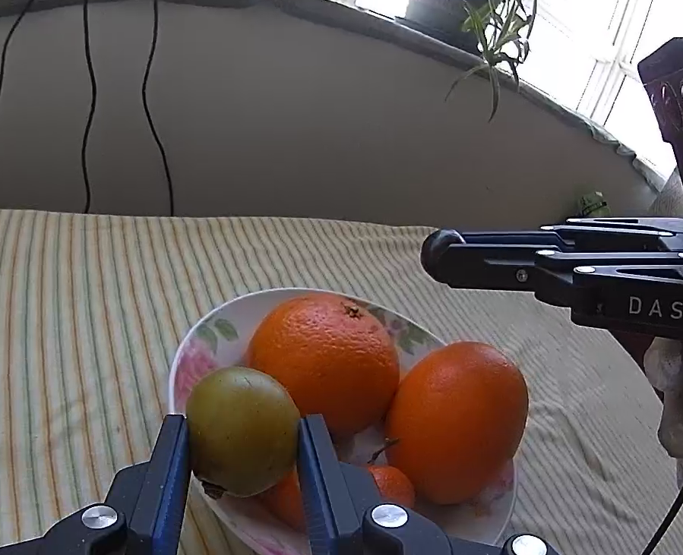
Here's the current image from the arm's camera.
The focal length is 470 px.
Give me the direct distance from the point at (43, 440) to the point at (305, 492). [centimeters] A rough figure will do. 14cm.
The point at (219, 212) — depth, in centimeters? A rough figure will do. 55cm.
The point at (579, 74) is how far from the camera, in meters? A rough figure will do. 1.79m.
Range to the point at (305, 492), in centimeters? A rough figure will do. 10cm.
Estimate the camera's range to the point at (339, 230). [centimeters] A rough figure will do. 42cm.
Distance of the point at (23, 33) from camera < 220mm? No.
